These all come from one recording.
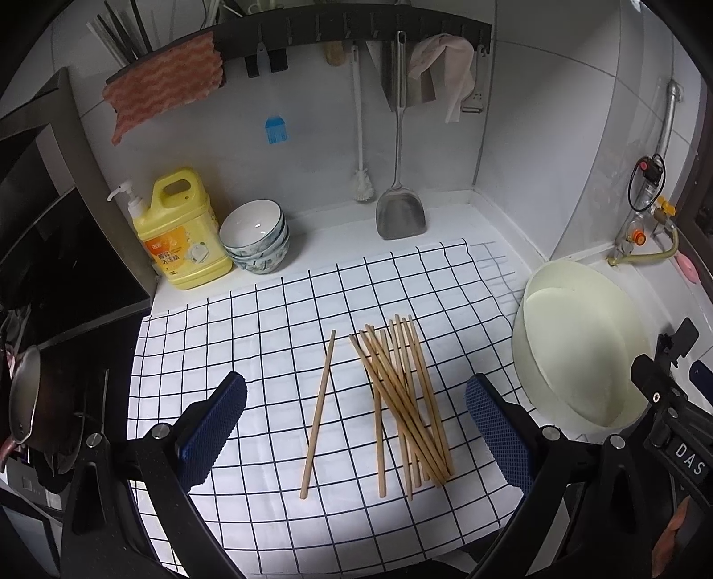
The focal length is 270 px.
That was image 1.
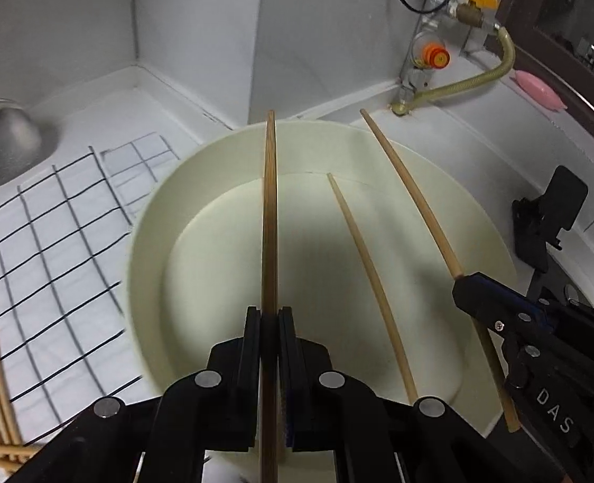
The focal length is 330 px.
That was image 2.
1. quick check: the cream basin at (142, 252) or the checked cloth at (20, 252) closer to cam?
the cream basin
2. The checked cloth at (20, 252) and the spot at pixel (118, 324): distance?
0.138 m
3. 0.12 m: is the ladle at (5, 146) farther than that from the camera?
yes
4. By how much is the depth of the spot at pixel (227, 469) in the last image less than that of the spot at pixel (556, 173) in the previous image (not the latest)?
0.152 m
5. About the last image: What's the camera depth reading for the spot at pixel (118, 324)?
0.222 m
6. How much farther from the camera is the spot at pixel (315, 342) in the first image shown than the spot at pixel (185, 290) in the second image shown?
0.161 m
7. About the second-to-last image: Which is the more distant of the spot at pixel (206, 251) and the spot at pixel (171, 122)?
the spot at pixel (206, 251)
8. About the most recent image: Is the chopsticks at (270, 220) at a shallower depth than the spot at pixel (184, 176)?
yes
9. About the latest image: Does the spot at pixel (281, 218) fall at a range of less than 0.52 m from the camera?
yes
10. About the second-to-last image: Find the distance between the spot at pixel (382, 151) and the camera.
0.455 m
